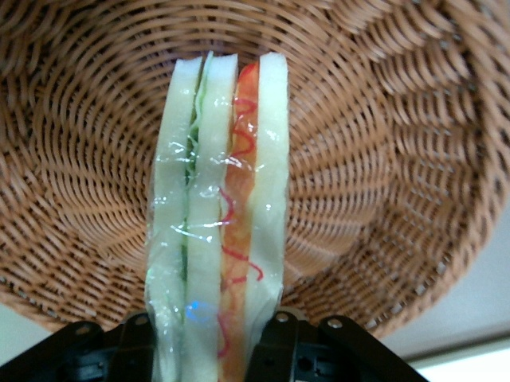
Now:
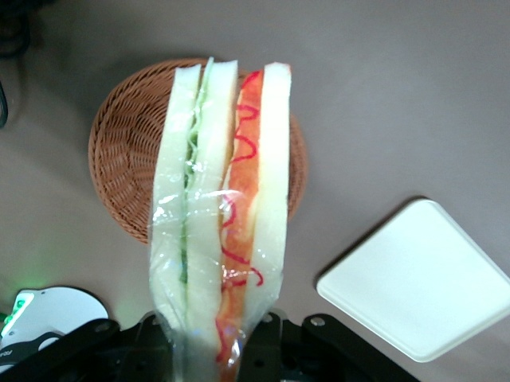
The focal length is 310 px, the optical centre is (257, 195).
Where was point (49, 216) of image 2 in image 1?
out of view
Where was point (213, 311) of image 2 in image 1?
moved
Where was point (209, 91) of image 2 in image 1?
moved
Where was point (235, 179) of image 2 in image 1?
moved
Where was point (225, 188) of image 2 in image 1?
moved
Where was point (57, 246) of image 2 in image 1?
out of view
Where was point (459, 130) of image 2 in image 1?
out of view
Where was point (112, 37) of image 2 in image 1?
out of view
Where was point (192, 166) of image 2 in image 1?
moved
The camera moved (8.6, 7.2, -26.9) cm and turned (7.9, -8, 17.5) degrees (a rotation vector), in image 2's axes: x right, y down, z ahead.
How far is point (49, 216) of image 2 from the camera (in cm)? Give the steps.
Match in image 1: out of view, so can't triangulate
Depth by eye ≈ 50.3 cm
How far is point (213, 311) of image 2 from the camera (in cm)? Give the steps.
Match in image 1: it moved, so can't triangulate
Depth by eye ≈ 11.2 cm
